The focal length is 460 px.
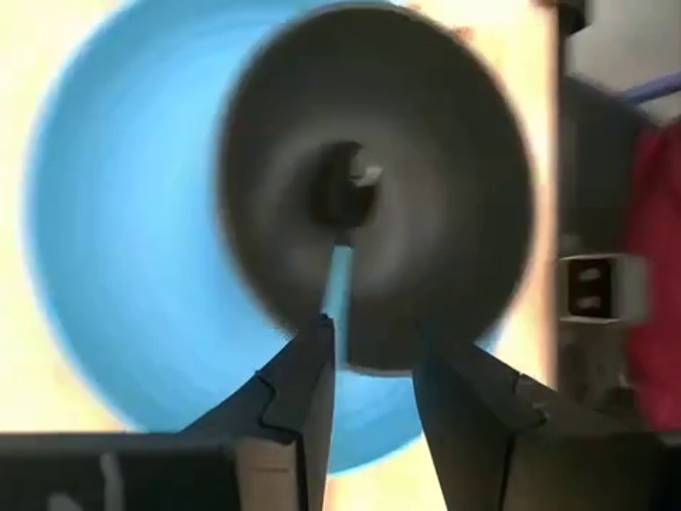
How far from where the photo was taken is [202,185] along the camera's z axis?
0.741 ft

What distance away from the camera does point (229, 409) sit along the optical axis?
63mm

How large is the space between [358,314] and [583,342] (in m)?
0.198

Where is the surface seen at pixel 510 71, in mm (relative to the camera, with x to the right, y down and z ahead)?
(121, -131, 330)

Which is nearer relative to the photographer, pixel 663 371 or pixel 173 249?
pixel 173 249

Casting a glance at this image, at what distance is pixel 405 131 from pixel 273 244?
85 millimetres

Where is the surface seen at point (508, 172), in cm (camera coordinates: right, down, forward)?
(7.9, -3.9, 21.6)

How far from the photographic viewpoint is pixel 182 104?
0.223 metres

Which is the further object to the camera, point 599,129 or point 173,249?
point 599,129

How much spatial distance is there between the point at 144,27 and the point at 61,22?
0.141ft

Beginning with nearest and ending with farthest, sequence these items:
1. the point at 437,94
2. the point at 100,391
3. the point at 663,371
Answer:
the point at 100,391 → the point at 437,94 → the point at 663,371

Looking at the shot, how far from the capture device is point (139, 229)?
0.211m

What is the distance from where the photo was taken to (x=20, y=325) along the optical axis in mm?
195

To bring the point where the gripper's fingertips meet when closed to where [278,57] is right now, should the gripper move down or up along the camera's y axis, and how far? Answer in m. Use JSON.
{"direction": "up", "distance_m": 0.096}

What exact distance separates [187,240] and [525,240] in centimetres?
15.8

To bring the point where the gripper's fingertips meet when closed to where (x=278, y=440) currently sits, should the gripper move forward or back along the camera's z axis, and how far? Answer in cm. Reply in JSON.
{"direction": "back", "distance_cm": 6.0}

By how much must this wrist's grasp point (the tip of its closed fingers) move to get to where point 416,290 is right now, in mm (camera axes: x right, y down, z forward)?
(28, -3, 111)

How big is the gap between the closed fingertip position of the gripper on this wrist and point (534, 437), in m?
0.056

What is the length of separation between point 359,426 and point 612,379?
0.612 feet

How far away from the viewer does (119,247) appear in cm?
20.6

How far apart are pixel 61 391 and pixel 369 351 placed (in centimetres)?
13.7

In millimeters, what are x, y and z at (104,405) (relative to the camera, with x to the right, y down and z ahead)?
(-99, 63, 189)

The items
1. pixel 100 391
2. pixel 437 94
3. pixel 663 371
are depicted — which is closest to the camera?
pixel 100 391

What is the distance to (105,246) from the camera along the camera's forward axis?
203 millimetres

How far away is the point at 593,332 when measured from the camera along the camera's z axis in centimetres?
31.2

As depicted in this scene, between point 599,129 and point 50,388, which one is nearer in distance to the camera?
point 50,388

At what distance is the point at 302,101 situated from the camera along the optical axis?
20.3cm
